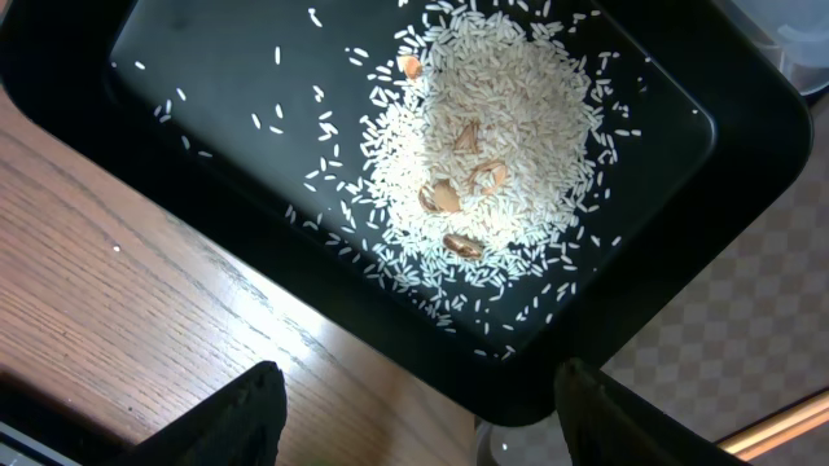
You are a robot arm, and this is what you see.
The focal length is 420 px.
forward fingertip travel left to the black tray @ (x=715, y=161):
125mm
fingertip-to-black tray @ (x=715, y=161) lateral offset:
right by 143mm
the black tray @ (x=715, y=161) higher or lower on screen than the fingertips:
higher
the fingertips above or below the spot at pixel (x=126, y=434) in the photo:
above
